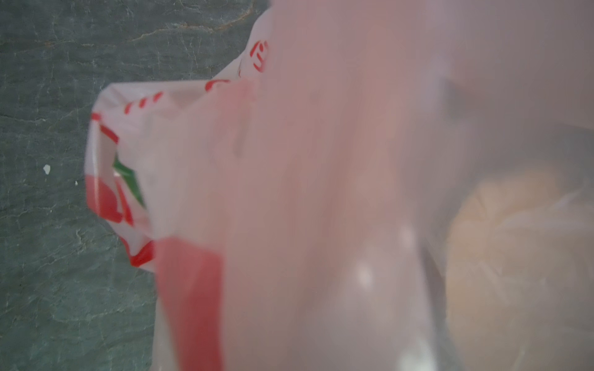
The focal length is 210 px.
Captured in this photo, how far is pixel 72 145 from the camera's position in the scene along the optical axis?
23.8cm

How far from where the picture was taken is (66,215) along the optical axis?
0.218 metres

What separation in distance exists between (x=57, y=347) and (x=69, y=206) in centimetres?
12.3

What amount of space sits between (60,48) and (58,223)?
21.5 centimetres

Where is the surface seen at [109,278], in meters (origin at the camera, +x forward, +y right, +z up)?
(0.209, -0.188, -0.095)

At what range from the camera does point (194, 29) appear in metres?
0.305

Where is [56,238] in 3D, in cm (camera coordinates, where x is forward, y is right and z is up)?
(21.1, -24.4, -5.8)

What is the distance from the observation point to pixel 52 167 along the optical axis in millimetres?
228

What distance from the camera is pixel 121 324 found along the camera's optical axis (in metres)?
0.200

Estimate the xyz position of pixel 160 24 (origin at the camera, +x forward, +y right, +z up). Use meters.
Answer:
(0.299, -0.196, 0.207)

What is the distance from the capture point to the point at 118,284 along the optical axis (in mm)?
208

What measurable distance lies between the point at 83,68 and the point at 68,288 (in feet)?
0.806

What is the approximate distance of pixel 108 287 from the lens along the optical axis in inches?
8.14

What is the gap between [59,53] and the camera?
265 mm

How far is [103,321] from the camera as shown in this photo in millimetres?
199

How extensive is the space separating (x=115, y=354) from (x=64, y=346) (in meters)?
0.045
